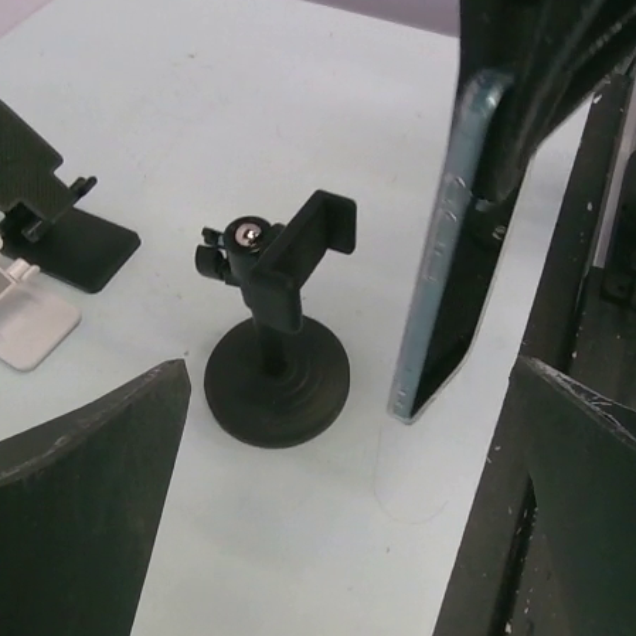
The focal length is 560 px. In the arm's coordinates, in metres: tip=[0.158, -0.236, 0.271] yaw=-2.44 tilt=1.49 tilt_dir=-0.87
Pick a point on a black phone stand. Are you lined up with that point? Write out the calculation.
Black phone stand: at (276, 351)
Going straight down, the gripper lands at: (347, 565)
Gap right in the picture ≈ -0.051 m
Gap up in the picture ≈ 0.133 m
Picture right, in the arm's axes = (cos(yaw), sin(yaw)) = (cos(-2.44), sin(-2.44)) = (-0.764, -0.645)
Picture up, in the arm's axes = (-sin(yaw), cos(yaw)) = (0.645, -0.764)
Move = gap right × picture right + gap up × picture up = -0.051 × (-0.764, -0.645) + 0.133 × (0.645, -0.764) = (0.125, -0.069) m
Goal = tip + move = (0.158, -0.236) + (0.125, -0.069) = (0.283, -0.305) m
Distance to move = √(0.125² + (-0.069)²) = 0.143 m
Lined up (within 0.02 m)? 0.143 ≥ 0.02, so no
